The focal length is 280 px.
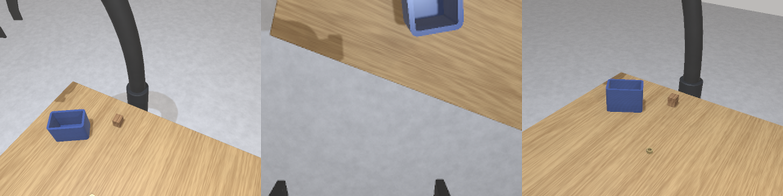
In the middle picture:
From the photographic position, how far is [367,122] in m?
1.331

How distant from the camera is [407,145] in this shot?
1402 mm

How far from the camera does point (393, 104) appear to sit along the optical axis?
129.9 cm

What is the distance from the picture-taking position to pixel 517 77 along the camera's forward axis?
50.4 centimetres

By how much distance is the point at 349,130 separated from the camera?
133.9cm

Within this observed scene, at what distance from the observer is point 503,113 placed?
533mm
